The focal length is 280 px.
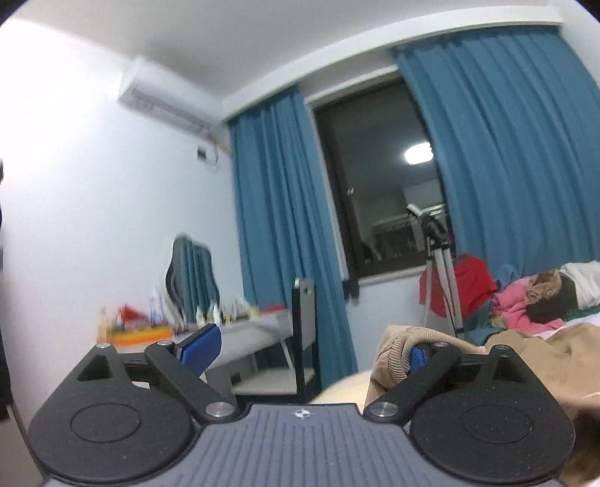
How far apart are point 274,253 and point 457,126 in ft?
4.999

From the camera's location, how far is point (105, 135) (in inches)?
45.78

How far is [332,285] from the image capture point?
1738mm

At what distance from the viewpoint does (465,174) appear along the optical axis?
55.08 inches

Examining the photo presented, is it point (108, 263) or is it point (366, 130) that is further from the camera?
point (366, 130)

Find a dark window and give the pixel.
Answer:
[379, 180]

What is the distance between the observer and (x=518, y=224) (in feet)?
4.080

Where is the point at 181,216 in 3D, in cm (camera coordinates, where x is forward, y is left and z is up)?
(162.3, 76.5, 28.2)

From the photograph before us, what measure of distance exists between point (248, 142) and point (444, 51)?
172.4 cm

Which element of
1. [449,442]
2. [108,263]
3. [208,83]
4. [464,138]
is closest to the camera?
[449,442]

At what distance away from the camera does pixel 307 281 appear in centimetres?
145.8

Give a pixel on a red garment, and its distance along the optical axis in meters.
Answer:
(473, 285), 1.116 meters

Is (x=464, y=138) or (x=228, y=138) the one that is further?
(x=228, y=138)

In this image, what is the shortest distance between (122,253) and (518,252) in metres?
2.129

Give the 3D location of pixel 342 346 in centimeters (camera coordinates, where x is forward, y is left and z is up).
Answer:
(170.7, -24.9, -53.6)

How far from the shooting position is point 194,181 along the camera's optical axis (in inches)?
70.16

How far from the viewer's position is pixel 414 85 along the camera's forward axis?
4.974 feet

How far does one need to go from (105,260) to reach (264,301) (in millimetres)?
1164

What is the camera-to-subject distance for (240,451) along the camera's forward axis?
0.047 meters
